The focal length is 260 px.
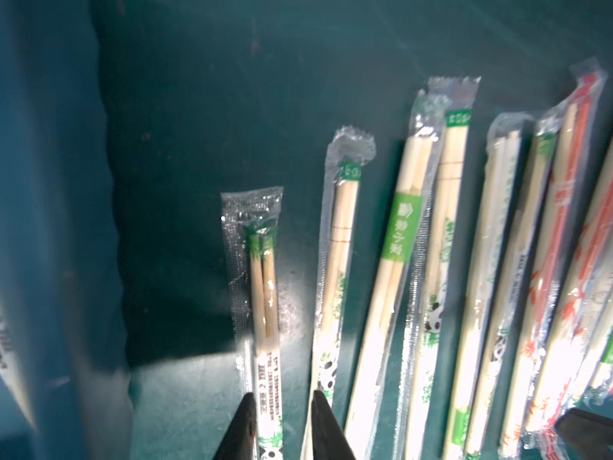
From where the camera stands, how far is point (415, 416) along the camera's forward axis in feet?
0.515

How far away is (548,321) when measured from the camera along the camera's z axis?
0.177 metres

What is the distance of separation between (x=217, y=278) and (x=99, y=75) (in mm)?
69

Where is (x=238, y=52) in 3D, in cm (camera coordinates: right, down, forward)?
(-2.2, -5.2, 8.1)

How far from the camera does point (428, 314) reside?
136 mm

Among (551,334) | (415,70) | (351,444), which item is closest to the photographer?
(415,70)

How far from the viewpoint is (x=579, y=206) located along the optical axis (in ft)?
0.515

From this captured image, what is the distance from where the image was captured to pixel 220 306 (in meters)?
0.099

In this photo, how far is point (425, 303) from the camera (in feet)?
0.441

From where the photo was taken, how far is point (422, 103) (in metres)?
0.106

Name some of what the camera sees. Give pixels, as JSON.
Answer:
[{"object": "green band", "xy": [400, 227]}]

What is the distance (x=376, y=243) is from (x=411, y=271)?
0.080 feet

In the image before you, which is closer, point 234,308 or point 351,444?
point 234,308

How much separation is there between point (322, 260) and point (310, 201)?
25 millimetres

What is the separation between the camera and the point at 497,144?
123mm

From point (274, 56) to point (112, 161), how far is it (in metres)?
0.060

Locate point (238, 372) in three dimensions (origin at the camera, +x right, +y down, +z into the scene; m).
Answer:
(-0.030, 0.059, 0.109)
